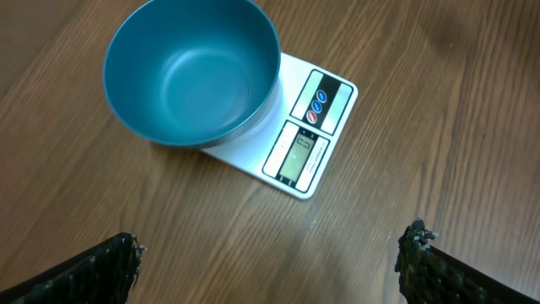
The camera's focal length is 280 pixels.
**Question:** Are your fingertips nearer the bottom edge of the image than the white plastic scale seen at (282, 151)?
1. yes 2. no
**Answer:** 1. yes

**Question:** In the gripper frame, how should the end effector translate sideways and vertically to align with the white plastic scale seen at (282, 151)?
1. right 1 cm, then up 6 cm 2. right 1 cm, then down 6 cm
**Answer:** 2. right 1 cm, then down 6 cm

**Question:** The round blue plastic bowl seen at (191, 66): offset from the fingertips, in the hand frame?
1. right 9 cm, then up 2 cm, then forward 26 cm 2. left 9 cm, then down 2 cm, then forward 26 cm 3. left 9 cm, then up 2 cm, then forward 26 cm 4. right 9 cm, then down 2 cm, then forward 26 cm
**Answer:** 3. left 9 cm, then up 2 cm, then forward 26 cm

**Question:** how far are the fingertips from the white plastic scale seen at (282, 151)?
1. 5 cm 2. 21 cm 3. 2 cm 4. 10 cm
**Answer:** 2. 21 cm

